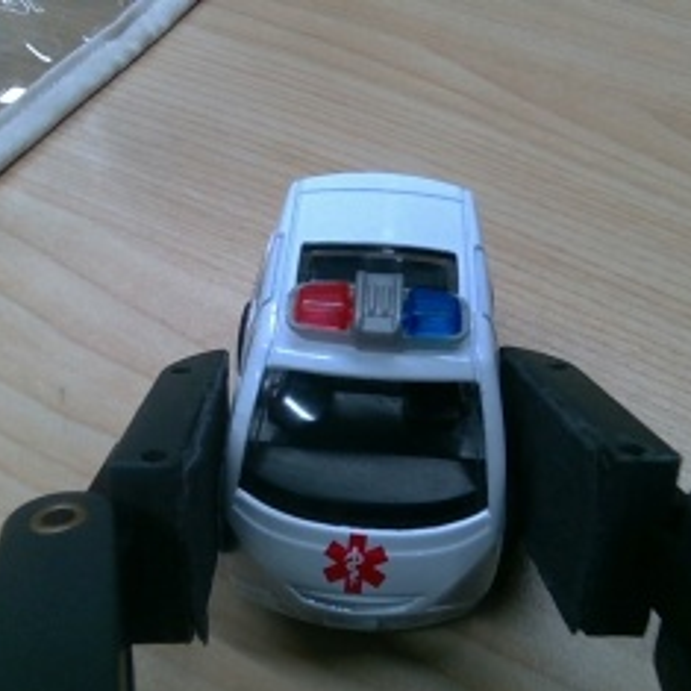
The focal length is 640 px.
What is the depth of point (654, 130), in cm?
15.6
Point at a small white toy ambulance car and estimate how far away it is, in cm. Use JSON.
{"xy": [366, 463], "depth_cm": 7.8}
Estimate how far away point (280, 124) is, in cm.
16.0
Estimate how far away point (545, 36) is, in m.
0.178
